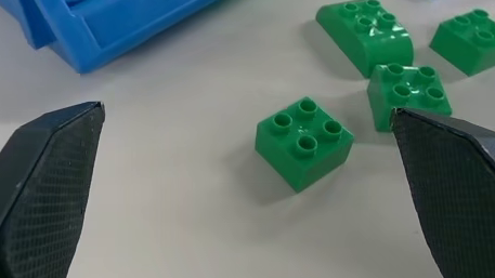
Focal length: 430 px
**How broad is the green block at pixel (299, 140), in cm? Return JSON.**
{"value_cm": 3.5}

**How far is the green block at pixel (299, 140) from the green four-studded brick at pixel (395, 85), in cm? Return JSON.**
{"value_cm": 6.3}

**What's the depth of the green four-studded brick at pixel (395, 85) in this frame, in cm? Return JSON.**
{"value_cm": 21.2}

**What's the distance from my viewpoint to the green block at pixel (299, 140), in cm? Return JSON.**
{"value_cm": 18.8}

